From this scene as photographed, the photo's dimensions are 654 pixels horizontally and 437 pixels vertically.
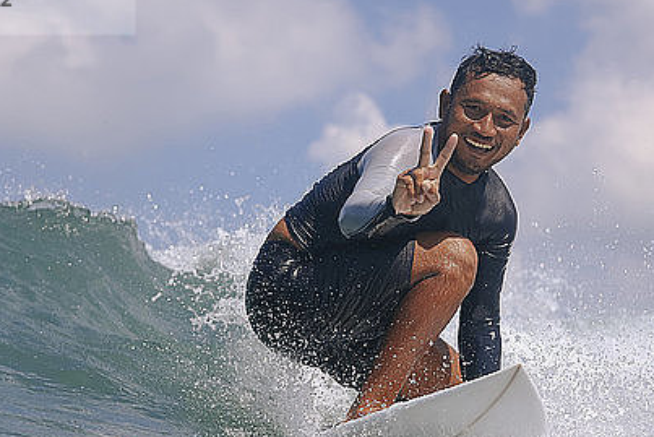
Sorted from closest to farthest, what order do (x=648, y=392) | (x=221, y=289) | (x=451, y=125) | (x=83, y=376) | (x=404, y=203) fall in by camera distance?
(x=404, y=203)
(x=451, y=125)
(x=83, y=376)
(x=648, y=392)
(x=221, y=289)

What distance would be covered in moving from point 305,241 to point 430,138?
1643mm

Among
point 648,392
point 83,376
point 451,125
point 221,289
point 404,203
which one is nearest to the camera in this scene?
point 404,203

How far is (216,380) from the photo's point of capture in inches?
480

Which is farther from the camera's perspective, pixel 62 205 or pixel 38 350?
pixel 62 205

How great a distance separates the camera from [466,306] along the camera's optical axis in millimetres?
8033

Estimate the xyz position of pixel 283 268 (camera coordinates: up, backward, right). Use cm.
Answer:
(-23, -781, -20)

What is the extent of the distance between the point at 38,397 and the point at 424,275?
216 centimetres

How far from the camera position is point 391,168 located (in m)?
6.80

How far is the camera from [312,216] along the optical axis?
25.7 feet

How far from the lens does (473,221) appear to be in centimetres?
751

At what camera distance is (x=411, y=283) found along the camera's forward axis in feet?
23.7

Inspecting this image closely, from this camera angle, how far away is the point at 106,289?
54.7ft

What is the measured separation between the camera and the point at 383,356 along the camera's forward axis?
23.7ft

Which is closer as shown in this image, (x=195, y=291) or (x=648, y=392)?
(x=648, y=392)

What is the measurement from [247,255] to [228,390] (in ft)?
22.5

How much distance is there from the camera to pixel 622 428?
34.2 feet

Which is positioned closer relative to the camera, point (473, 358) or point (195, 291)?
point (473, 358)

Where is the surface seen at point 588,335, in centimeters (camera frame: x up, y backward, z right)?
(-101, -1451, 226)

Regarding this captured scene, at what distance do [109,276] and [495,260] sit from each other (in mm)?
10792

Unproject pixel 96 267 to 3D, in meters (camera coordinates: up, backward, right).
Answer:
(-0.53, -18.49, -2.52)

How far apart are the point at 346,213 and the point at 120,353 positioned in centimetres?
575

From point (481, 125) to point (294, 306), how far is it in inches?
52.2
